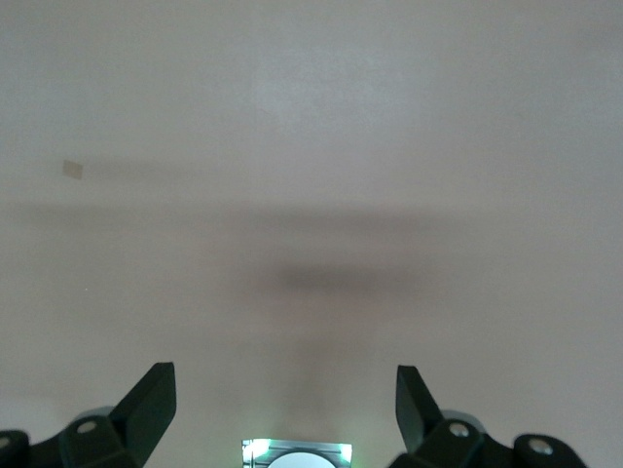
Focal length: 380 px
Prompt: From where this photo was taken, how far away is the point at column 321, row 412, in millimeters? Leave out the unit.
Response: 655

Prompt: Looking at this photo, what's the depth of the point at column 289, row 136, in millimeters? Leave out the unit.
Response: 541

Prompt: What's the distance from my viewpoint to the point at column 444, row 233, in millimeters? Leave out the unit.
Response: 567

Prompt: What distance separates the point at column 333, row 80 from the camera, in millimeters? Leave out the unit.
Response: 520

